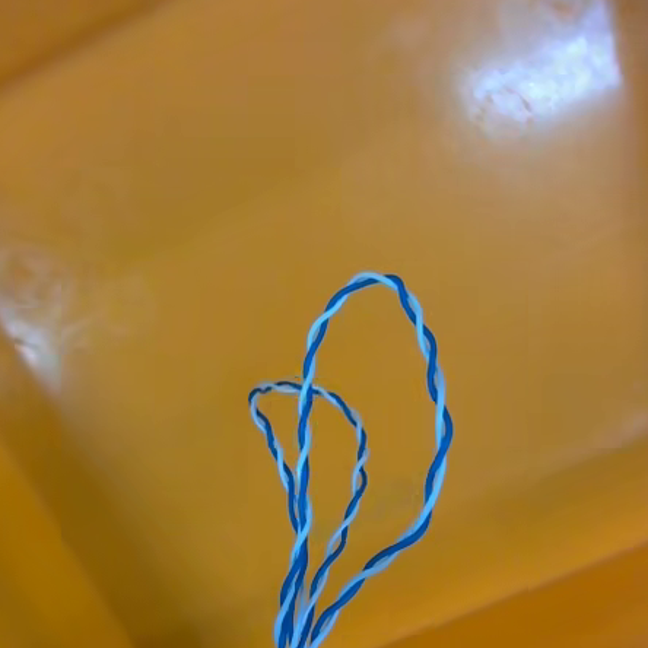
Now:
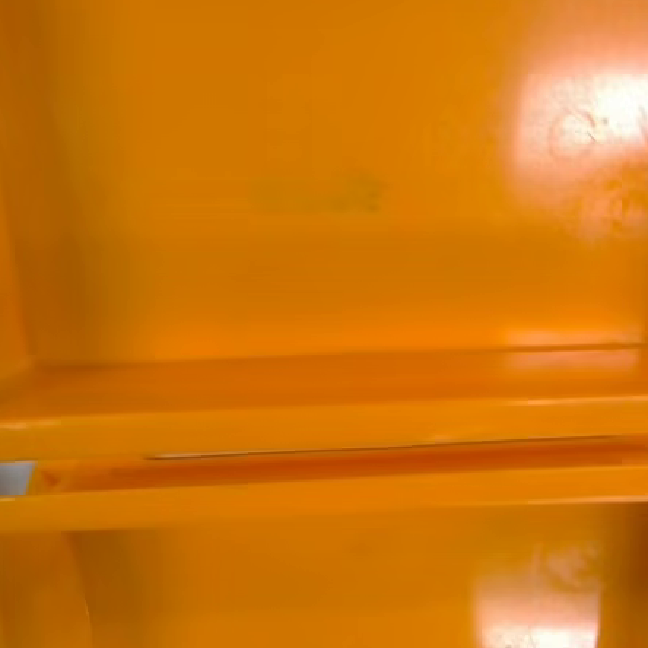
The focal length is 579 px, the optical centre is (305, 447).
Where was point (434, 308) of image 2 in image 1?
[513, 559]
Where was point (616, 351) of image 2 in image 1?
out of view
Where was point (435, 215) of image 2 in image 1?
[484, 489]
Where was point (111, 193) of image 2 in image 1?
[198, 581]
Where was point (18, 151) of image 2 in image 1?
[112, 579]
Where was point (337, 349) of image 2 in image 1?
[438, 623]
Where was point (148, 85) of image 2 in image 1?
[197, 493]
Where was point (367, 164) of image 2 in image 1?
[406, 476]
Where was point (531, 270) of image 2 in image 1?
[592, 495]
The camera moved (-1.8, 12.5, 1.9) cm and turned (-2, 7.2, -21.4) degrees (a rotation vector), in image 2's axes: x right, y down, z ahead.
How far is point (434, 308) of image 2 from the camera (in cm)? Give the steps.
Same point in image 1: (513, 559)
Lens distortion: small
Without the rotation = (513, 559) rotated by (2, -7.2, 21.4) degrees = (386, 588)
Parallax in y = 588 - 308 = 280 px
Pixels from centre = 588 - 447 = 141 px
Depth = (focal length * move down - pixels from centre * move ahead) / parallax = (579 * 12.5 - 141 * 1.9) / 280 = (7237.5 - 267.9) / 280 = 6969.6 / 280 = 24.9 cm
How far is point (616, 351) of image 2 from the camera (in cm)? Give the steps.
Same point in image 1: out of view, so can't triangulate
Depth: about 25.4 cm
